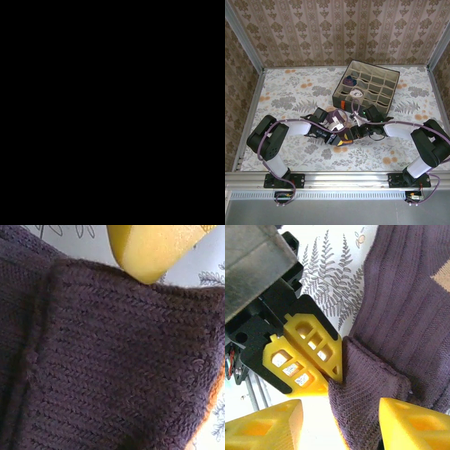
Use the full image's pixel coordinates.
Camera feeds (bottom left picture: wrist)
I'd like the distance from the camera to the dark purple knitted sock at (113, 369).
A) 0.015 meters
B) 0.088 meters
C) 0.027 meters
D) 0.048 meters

B

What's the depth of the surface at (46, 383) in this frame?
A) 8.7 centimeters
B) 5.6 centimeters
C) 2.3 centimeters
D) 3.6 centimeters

A

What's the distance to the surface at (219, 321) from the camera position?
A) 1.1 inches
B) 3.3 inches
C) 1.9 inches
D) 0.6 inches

B

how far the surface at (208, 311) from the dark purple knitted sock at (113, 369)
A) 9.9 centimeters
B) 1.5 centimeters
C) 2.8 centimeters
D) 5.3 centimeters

C

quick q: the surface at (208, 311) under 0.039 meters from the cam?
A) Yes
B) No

B

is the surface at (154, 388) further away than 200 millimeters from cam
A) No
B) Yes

A

